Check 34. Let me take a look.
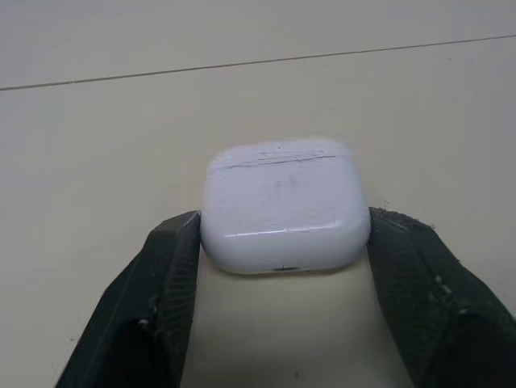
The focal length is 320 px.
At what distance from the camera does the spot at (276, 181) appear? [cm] 9.5 cm
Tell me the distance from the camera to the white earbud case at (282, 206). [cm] 9.0 cm
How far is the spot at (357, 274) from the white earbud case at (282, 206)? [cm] 3.4 cm
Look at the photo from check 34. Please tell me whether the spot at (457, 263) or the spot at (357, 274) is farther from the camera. the spot at (357, 274)
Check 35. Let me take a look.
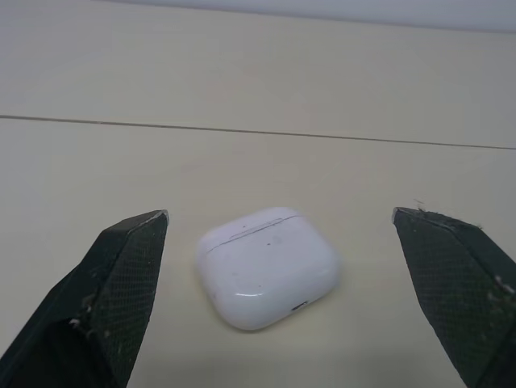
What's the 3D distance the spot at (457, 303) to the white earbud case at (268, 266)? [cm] 7.6 cm
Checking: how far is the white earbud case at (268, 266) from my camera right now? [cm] 13.3 cm
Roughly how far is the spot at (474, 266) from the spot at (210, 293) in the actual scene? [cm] 9.4 cm
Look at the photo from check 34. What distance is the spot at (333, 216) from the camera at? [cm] 8.7 cm
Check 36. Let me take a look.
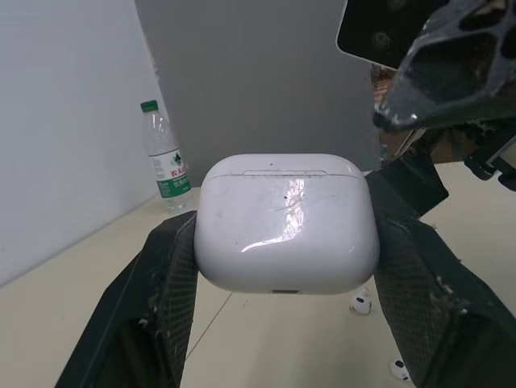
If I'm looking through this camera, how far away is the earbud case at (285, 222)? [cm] 8.4 cm
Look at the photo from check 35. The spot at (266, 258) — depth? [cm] 13.6 cm
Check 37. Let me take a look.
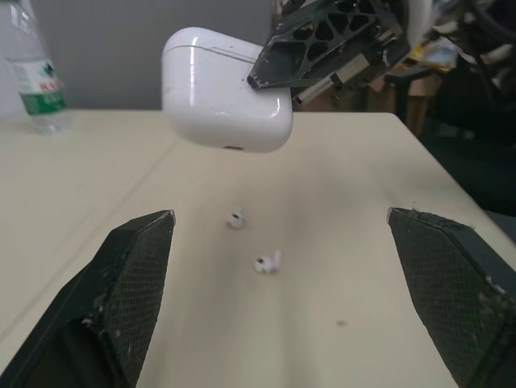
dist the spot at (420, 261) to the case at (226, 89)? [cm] 9.1 cm
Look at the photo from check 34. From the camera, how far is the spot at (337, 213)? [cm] 8.7 cm
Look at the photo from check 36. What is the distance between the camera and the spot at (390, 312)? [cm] 8.1 cm
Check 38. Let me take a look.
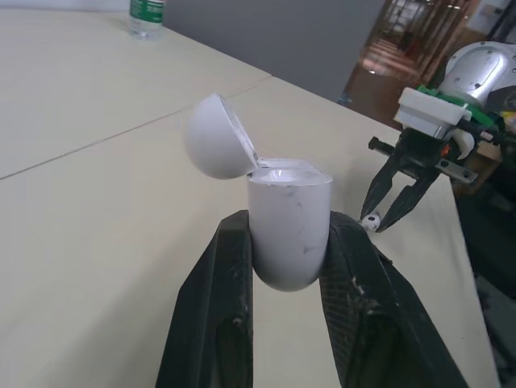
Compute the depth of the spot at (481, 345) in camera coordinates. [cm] 24.9 cm
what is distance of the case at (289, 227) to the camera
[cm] 7.3 cm
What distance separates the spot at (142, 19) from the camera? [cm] 63.0 cm
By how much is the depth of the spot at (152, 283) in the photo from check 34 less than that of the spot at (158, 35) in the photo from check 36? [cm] 73.3 cm
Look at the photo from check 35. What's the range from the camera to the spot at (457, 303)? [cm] 6.9 cm
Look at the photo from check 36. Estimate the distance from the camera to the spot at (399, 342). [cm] 7.6 cm
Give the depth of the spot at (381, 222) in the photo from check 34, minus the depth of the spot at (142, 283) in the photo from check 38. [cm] -11.4 cm
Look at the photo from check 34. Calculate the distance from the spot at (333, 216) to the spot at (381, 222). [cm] 1.3 cm
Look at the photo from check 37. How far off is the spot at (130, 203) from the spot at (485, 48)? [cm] 36.0 cm
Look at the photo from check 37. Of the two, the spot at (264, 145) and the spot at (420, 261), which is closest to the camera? the spot at (420, 261)
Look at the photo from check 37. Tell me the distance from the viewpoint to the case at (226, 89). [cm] 12.5 cm
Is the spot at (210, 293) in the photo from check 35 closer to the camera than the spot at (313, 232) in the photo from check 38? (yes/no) no
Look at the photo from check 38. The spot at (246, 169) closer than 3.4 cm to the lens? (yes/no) no
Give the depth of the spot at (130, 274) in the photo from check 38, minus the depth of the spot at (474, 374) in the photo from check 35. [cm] 13.7 cm
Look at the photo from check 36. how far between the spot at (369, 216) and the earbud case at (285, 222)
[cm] 2.3 cm
